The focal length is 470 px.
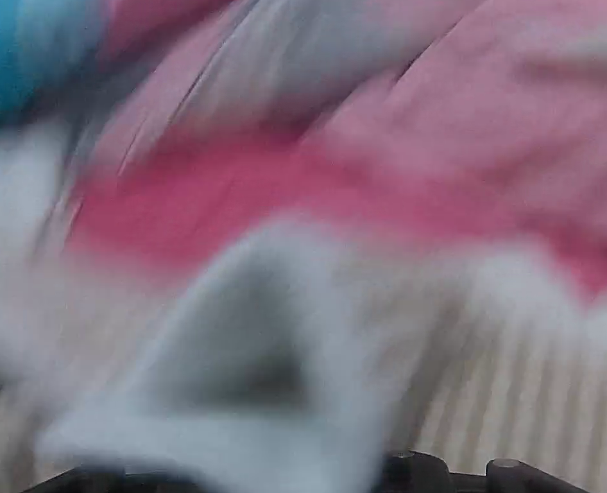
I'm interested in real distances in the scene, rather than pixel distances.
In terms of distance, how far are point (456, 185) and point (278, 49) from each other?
0.182 metres

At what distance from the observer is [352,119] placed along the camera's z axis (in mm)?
339

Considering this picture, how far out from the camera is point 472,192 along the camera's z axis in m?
0.264

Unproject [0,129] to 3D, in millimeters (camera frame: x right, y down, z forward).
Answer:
(-344, -147, 463)

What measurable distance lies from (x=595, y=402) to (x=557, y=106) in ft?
0.533

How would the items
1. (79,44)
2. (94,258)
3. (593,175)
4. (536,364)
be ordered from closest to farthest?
(536,364), (593,175), (94,258), (79,44)

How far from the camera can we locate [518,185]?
253 mm

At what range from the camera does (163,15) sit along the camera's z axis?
40.0 cm

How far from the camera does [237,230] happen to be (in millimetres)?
302

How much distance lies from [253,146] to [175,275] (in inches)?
5.22

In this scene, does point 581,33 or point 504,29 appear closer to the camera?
point 581,33

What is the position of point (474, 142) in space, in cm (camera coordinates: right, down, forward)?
(10.0, -6.4, 27.0)

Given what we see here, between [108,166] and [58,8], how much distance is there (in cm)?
16.6

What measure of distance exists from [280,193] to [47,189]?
8.91 inches

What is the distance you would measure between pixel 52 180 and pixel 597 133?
1.384 ft

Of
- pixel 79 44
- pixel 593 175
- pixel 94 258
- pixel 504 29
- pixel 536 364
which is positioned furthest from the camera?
pixel 79 44

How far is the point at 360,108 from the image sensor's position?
336 millimetres

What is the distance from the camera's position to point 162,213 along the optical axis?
0.344 metres

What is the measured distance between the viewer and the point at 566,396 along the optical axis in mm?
145

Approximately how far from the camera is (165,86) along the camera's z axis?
395 millimetres

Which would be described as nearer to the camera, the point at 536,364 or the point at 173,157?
the point at 536,364

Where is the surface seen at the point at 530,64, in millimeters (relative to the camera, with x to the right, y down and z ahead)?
(130, -110, 245)
